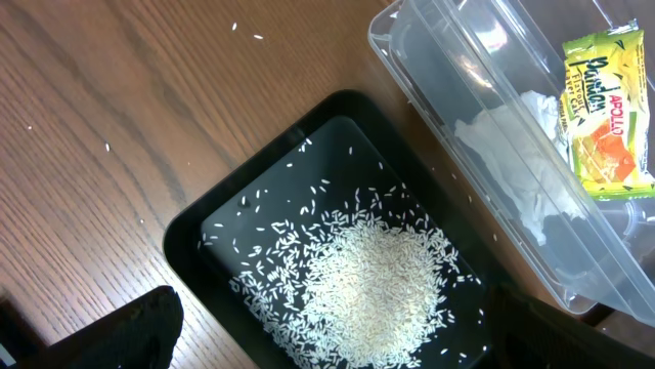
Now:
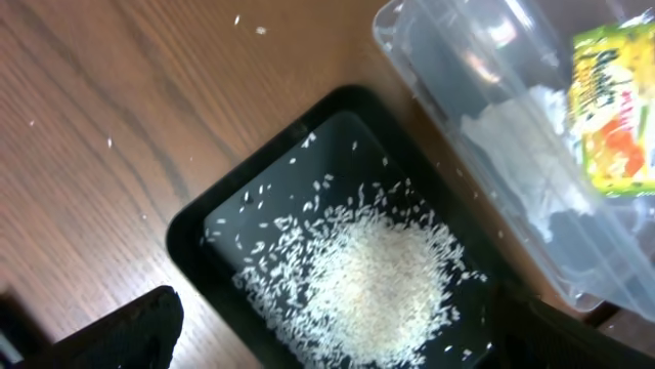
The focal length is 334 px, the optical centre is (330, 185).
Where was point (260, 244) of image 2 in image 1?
[257, 248]
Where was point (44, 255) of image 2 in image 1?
[41, 259]
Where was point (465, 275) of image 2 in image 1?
[460, 278]
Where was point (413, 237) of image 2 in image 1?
[409, 240]
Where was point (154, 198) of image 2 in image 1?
[151, 202]
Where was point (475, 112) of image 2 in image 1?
[469, 117]
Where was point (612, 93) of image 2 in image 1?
[602, 99]
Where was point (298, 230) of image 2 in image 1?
[294, 234]
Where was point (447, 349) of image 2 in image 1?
[443, 351]
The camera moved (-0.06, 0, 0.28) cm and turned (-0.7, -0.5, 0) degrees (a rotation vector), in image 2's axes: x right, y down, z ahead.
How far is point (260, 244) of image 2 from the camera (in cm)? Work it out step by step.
Same point in image 1: (257, 248)
Lens distortion: small
Without the rotation = (257, 248) rotated by (0.7, 0.5, 0) degrees = (260, 244)
Disparity in x = 260 - 260 = 0 px, too small to triangulate
Estimated depth ≈ 27.0 cm
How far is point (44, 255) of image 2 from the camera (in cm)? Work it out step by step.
Same point in image 1: (41, 259)
Lens distortion: small
Without the rotation = (41, 259) rotated by (0.7, 0.5, 0) degrees = (47, 254)
Disparity in x = 47 - 44 = 3 px, too small to triangulate
Estimated depth ≈ 25.3 cm
